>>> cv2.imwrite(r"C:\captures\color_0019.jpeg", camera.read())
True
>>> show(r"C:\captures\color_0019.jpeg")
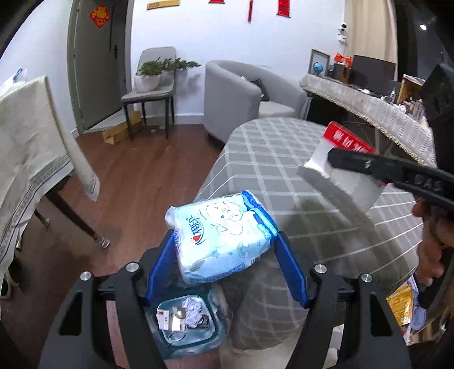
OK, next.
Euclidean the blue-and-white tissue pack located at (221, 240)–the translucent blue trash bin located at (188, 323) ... 541 mm
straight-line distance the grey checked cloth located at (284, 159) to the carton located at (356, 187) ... 170 mm
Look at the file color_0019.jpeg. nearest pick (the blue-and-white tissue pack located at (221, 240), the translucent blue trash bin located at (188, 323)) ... the blue-and-white tissue pack
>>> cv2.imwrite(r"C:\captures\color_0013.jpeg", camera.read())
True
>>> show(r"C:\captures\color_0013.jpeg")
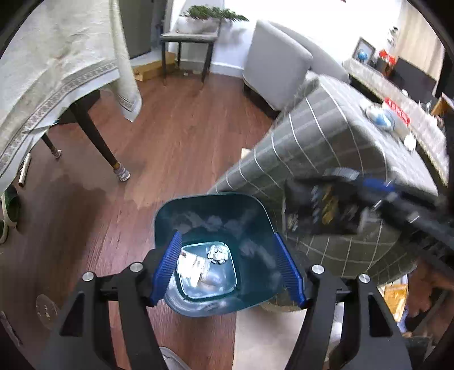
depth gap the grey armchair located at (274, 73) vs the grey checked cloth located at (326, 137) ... 658 mm
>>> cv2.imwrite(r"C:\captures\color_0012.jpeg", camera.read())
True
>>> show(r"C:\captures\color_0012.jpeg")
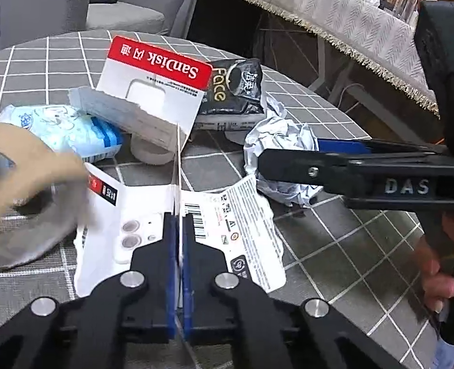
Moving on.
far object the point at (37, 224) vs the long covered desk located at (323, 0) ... the long covered desk located at (323, 0)
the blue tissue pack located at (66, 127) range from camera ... 145 mm
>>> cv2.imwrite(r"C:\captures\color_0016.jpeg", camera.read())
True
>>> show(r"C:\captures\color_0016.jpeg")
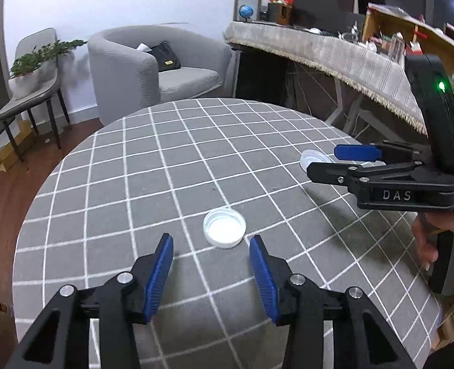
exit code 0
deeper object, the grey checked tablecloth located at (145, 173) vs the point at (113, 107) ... the point at (113, 107)
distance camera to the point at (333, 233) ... 163 mm
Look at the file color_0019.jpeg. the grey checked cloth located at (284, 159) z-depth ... 280 mm
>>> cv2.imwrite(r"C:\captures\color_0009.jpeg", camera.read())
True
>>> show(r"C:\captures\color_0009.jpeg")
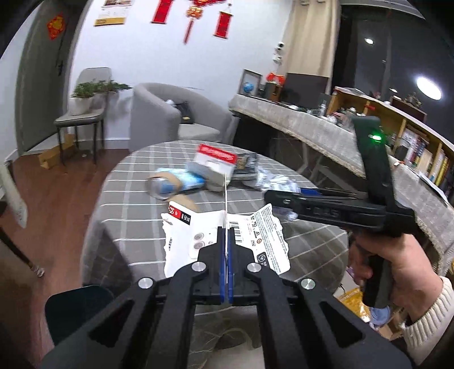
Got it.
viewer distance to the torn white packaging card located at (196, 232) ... 141 mm
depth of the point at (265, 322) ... 48 mm
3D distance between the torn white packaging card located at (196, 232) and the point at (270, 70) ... 2109 mm
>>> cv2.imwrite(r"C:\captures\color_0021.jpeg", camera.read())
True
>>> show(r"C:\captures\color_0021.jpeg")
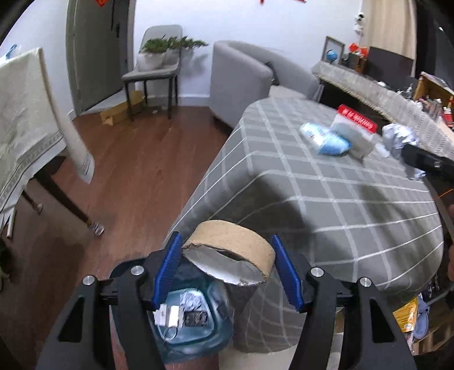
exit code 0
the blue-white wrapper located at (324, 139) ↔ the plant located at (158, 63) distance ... 1328 mm
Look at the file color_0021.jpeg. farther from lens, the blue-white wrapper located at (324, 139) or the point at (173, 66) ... the point at (173, 66)
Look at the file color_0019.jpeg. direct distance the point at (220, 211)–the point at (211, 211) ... 7 mm
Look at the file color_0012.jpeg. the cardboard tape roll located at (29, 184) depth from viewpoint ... 93 mm
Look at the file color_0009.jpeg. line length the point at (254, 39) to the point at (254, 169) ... 1887 mm
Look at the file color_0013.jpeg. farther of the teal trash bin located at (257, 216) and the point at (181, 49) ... the point at (181, 49)
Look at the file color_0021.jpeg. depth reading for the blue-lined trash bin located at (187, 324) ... 413 mm
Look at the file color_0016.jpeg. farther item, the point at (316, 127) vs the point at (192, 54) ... the point at (192, 54)
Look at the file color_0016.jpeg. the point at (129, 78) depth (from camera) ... 658 mm
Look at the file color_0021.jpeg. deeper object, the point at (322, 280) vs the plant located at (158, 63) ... the plant located at (158, 63)
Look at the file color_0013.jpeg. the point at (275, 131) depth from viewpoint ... 282 mm
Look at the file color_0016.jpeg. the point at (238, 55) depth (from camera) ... 1238 mm
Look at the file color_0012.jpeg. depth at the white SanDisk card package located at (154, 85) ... 180 mm
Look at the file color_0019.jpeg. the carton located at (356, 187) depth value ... 117 mm
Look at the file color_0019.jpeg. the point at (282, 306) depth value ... 172 mm
